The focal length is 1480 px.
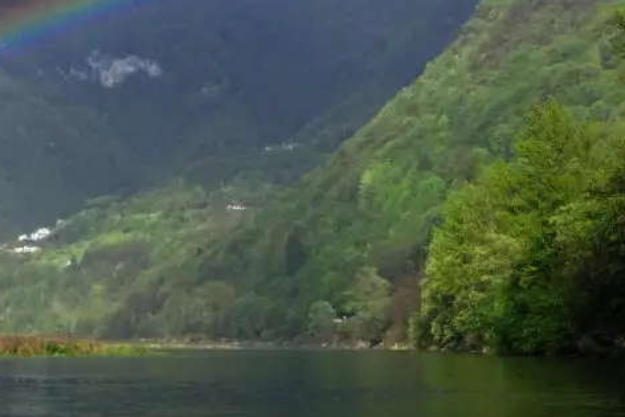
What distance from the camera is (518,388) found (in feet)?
232

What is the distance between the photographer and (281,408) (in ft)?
197

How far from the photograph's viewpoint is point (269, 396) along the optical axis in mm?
70343

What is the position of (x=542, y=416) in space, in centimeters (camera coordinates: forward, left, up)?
(5097, -763, -693)

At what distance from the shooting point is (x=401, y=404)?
60.8m

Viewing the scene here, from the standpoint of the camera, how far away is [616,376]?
263ft

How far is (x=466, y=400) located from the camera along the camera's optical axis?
62.1 meters

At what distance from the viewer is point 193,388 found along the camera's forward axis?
79.3 m

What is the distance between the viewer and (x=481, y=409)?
55.4 m

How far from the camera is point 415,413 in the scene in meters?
54.3
